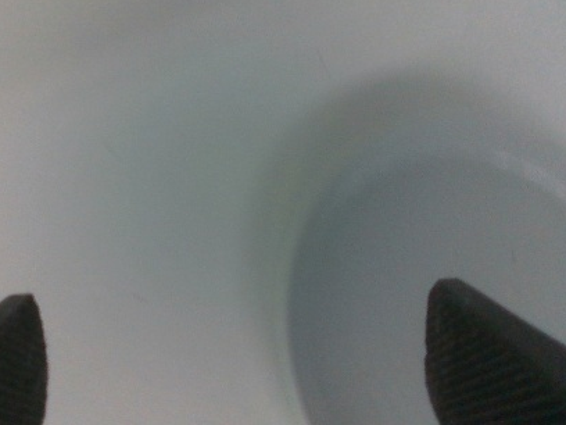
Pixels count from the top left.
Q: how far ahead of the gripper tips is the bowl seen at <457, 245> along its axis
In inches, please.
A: 6.9
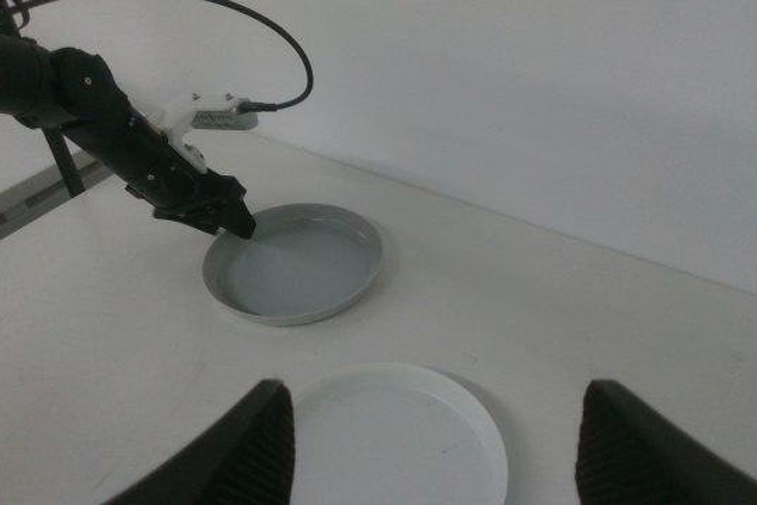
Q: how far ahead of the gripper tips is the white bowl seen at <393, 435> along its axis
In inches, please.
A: 13.0
